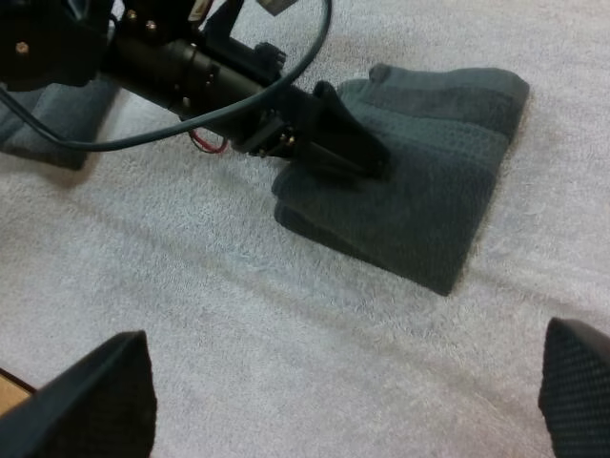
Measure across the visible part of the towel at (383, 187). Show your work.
True span ≈ 15.9 cm
Edges: (354, 257), (431, 73)
Span in the image = √((431 − 354)² + (257 − 73)²) = 199 px
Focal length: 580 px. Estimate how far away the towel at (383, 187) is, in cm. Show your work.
Depth = focal length × true span ÷ span in the image = 580 × 15.9 ÷ 199 = 46.3 cm
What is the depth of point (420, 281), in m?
0.402
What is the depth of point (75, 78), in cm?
31.2
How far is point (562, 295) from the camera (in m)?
0.372
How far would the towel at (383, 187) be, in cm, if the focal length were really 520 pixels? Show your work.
Depth = focal length × true span ÷ span in the image = 520 × 15.9 ÷ 199 = 41.5 cm
